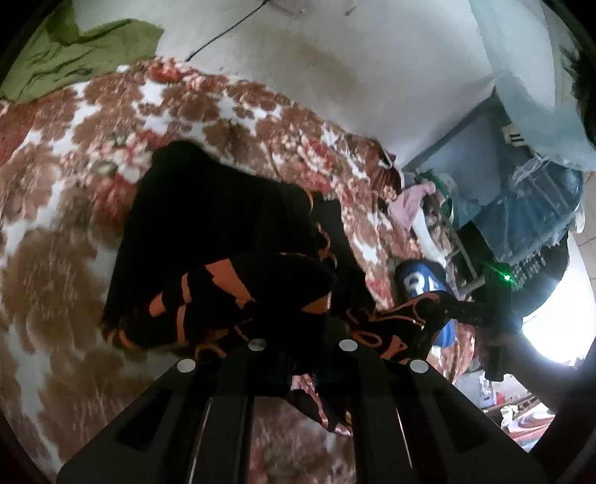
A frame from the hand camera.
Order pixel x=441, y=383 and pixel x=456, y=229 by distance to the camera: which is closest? Pixel x=441, y=383.
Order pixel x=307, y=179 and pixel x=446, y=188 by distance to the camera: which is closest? Pixel x=307, y=179.
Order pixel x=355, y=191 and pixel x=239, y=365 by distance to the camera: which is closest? Pixel x=239, y=365.
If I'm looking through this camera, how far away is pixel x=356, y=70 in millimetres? Roughly 744 millimetres.
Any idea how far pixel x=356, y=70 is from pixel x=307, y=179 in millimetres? Roughly 573 millimetres.
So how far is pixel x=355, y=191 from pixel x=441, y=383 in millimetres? Roughly 952 millimetres.
